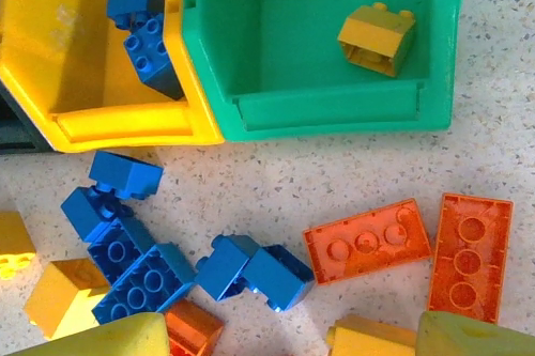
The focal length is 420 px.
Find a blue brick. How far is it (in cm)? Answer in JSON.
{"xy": [125, 176], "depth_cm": 25.6}
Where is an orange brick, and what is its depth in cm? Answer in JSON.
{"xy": [386, 237], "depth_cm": 22.7}
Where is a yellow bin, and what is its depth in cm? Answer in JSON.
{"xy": [61, 61], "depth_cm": 26.6}
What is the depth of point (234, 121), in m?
0.23
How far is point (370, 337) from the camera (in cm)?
20.1
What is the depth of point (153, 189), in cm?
28.0
